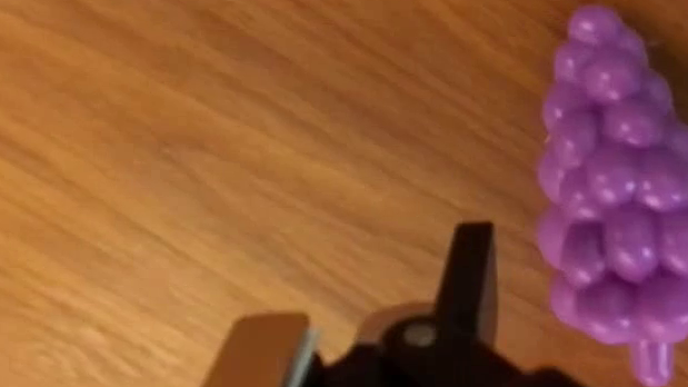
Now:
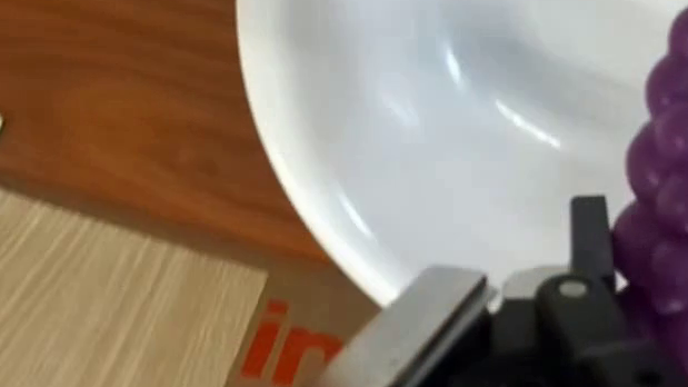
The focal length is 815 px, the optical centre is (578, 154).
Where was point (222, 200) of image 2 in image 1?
out of view
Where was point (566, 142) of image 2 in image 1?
out of view
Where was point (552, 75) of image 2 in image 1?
out of view
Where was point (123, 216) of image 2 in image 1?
out of view
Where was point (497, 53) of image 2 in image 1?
out of view
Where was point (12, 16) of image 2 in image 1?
out of view
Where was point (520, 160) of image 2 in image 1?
out of view
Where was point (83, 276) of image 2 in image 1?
out of view
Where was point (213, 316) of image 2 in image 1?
out of view
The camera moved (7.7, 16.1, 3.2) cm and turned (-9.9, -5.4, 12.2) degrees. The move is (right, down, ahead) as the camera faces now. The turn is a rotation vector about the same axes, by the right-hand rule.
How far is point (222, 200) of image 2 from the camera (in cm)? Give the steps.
Same point in image 1: out of view, so can't triangulate
Depth: about 29.4 cm
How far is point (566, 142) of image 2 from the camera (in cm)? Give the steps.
Same point in image 1: out of view, so can't triangulate
Depth: about 26.5 cm
